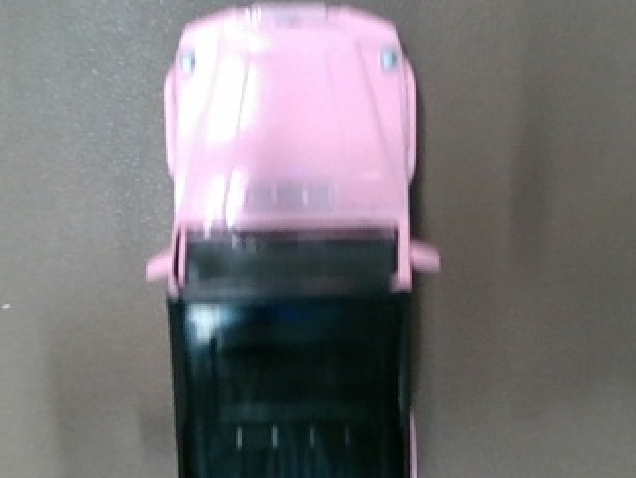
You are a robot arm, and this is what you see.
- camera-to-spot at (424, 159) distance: 7 in
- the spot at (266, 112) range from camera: 6 in
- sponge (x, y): can't see any sponge
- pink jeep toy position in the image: (295, 389)
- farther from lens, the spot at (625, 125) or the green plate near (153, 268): no green plate in view
